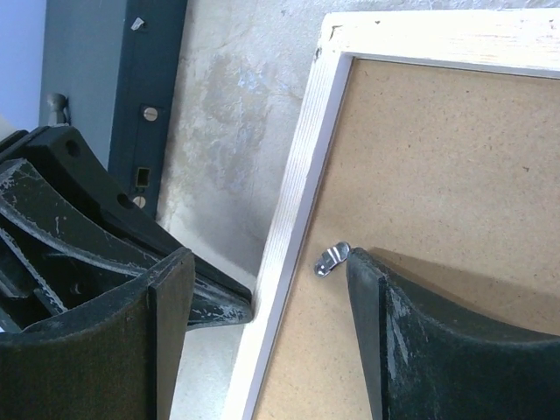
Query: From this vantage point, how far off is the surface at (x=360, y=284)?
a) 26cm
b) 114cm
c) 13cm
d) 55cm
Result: c)
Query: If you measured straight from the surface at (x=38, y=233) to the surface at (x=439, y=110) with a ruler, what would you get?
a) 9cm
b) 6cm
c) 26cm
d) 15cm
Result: d)
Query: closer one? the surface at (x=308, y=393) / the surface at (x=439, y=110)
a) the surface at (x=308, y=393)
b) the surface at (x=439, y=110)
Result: b)
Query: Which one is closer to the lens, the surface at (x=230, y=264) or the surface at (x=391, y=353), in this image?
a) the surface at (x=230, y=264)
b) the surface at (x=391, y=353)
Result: b)
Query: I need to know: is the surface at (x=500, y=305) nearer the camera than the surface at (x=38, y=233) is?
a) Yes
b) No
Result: a)
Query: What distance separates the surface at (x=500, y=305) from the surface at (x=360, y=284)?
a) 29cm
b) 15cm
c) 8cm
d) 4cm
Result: d)
